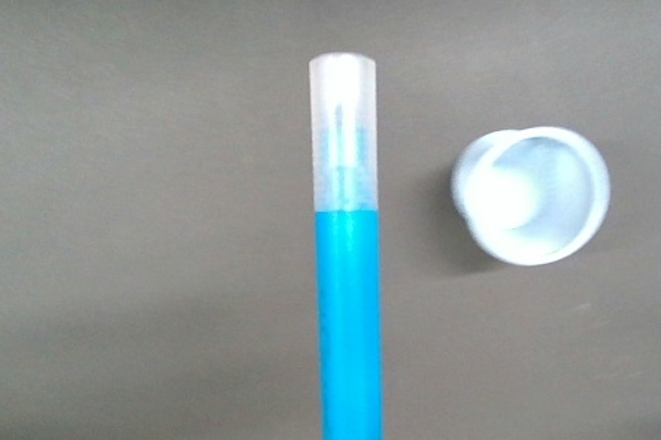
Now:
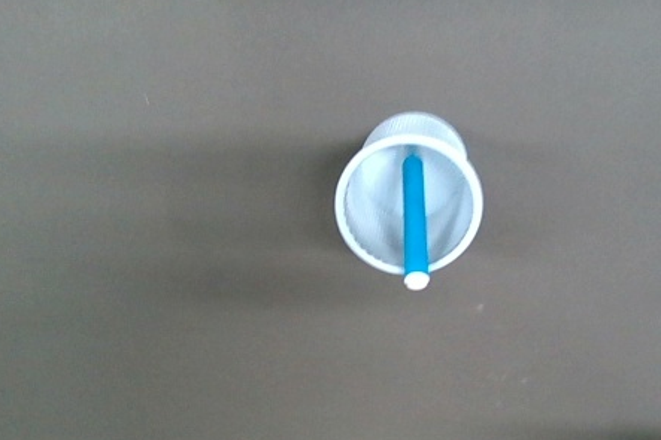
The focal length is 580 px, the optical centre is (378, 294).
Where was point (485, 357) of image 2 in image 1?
[596, 356]
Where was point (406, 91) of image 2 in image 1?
[489, 111]
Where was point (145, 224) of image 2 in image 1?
[251, 282]
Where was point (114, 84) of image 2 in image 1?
[215, 150]
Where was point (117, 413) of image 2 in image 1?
out of view
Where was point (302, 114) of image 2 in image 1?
[395, 148]
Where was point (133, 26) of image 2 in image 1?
[232, 93]
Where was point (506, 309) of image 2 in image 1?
[609, 303]
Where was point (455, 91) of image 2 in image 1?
[534, 104]
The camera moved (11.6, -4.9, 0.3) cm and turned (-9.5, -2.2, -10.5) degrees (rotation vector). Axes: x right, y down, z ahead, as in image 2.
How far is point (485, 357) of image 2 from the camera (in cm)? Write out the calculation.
Same point in image 1: (596, 356)
Lens distortion: small
Corrected for the turn = (596, 356) rotated by (9.5, 2.2, 10.5) degrees = (613, 301)
Parallax in x = 613 - 485 = 128 px
Pixels from centre = 613 - 378 = 235 px
Depth = (focal length · move right - pixels from centre · move ahead) / parallax = (580 · 11.6 - 235 · 0.3) / 128 = (6728 - 70.5) / 128 = 6657.5 / 128 = 52.0 cm
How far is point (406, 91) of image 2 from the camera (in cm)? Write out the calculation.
Same point in image 1: (489, 111)
Lens distortion: small
Corrected for the turn = (489, 111) rotated by (9.5, 2.2, 10.5) degrees = (564, 25)
Parallax in x = 564 - 406 = 158 px
Pixels from centre = 564 - 378 = 186 px
Depth = (focal length · move right - pixels from centre · move ahead) / parallax = (580 · 11.6 - 186 · 0.3) / 158 = (6728 - 55.8) / 158 = 6672.2 / 158 = 42.2 cm
